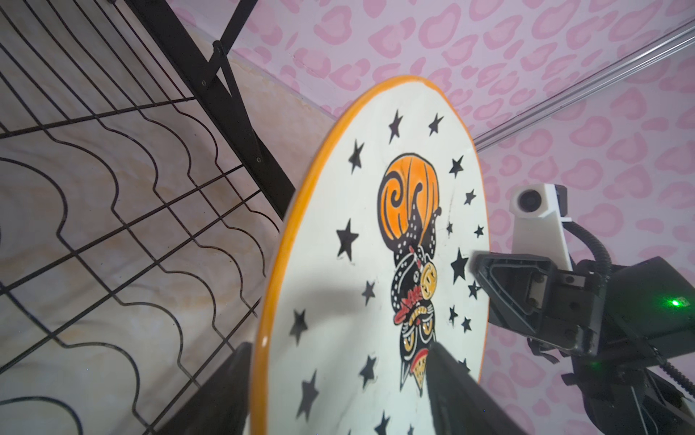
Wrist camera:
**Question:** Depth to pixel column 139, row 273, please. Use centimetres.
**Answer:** 20.0 centimetres

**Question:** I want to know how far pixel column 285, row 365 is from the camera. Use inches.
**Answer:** 2.8 inches

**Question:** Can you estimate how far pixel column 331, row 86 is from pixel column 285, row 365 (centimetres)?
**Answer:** 52.8 centimetres

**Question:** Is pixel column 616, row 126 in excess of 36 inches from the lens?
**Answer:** no

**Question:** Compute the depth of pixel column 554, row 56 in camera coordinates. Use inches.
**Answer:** 20.5 inches

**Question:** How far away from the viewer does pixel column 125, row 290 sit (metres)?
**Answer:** 0.192 metres

